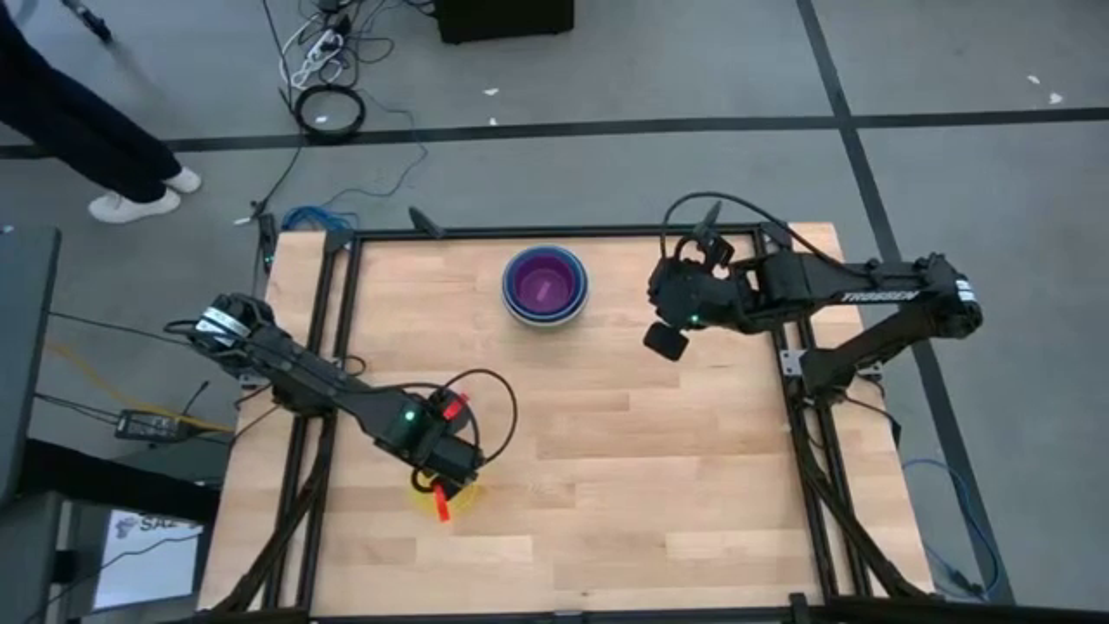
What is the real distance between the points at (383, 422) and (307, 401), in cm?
29.6
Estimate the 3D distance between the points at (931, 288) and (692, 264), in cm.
28.2
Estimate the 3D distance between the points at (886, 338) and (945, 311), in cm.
13.3
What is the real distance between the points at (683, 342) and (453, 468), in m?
0.359
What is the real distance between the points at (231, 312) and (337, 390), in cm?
16.4
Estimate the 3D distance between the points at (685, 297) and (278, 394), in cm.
66.1
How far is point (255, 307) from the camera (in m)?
0.675
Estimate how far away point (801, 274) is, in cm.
61.6
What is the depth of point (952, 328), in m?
0.674
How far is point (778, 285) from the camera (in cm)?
61.6
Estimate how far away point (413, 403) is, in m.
0.696
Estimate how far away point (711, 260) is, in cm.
77.1
